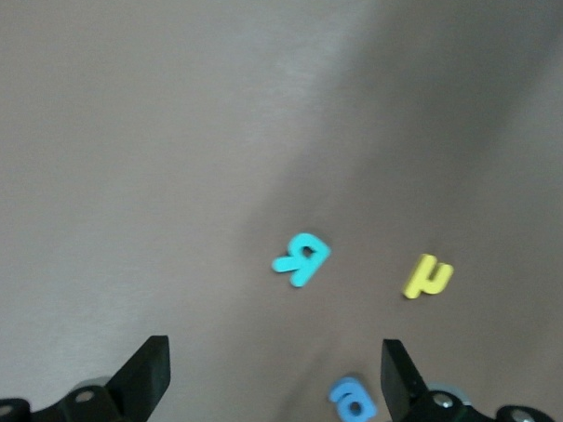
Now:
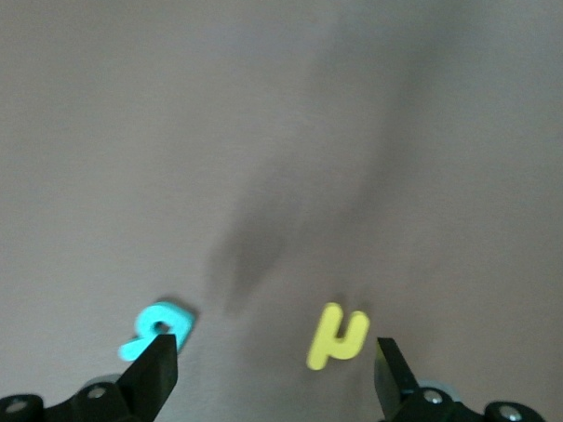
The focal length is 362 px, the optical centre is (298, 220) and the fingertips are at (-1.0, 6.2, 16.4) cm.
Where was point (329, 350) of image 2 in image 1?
[421, 286]
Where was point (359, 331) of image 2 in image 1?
[445, 276]
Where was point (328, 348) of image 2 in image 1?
[421, 284]
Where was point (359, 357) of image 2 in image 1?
[443, 294]
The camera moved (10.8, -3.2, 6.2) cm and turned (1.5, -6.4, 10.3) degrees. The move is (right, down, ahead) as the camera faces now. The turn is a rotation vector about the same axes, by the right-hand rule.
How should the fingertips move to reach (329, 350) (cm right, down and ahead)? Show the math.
In image 1: (421, 286)
Lens distortion: small
Corrected for the turn = (421, 286) rotated by (-1.5, 6.4, -10.3) degrees = (480, 271)
Shift in x = 480 - 329 = 151 px
Pixels from centre = 480 - 298 = 182 px
Depth = (focal length * move right - pixels from centre * move ahead) / shift = (362 * 10.8 - 182 * 6.2) / 151 = (3909.6 - 1128.4) / 151 = 2781.2 / 151 = 18.4 cm
Right of the camera = (x - centre x) * depth / focal length = (329 - 298) * 18.4 / 362 = 1.6 cm
Down from the camera = (y - centre y) * depth / focal length = (350 - 220) * 18.4 / 362 = 6.6 cm
From the fingertips = (right, down, depth) - fingertips = (1.6, 6.6, 18.4) - (-1.0, 6.2, 16.4) = (2.6, 0.4, 2.0) cm
If I closed now, would that point be between the fingertips? no
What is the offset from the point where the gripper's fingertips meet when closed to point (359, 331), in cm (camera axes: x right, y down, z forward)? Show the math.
In image 1: (445, 276)
Lens distortion: small
Corrected for the turn = (445, 276) rotated by (-1.5, 6.4, -10.3) degrees = (504, 256)
Shift in x = 504 - 359 = 145 px
Pixels from centre = 504 - 298 = 206 px
Depth = (focal length * move right - pixels from centre * move ahead) / shift = (362 * 10.8 - 206 * 6.2) / 145 = (3909.6 - 1277.2) / 145 = 2632.4 / 145 = 18.2 cm
Right of the camera = (x - centre x) * depth / focal length = (359 - 298) * 18.2 / 362 = 3.1 cm
Down from the camera = (y - centre y) * depth / focal length = (331 - 220) * 18.2 / 362 = 5.6 cm
From the fingertips = (right, down, depth) - fingertips = (3.1, 5.6, 18.2) - (-1.0, 6.2, 16.4) = (4.1, -0.6, 1.8) cm
If I closed now, would that point be between the fingertips? no
